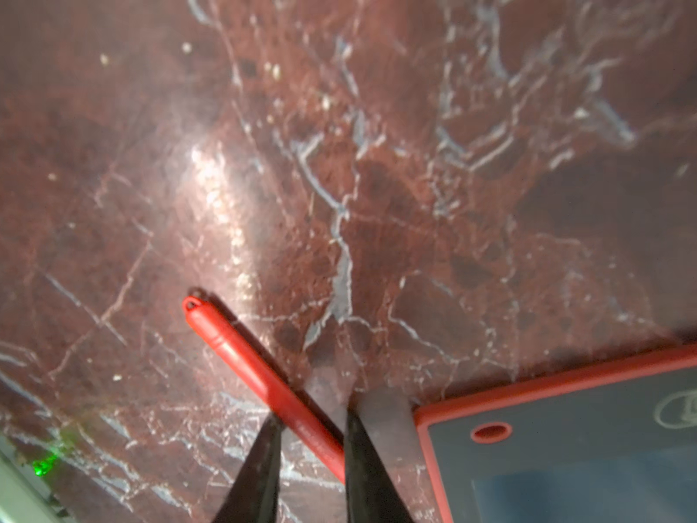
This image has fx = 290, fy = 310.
Estimate the straight-line distance from the gripper tips to the thin red stylus at 213,327. Report lengths in centimetres. Format: JSON
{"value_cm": 4.5}

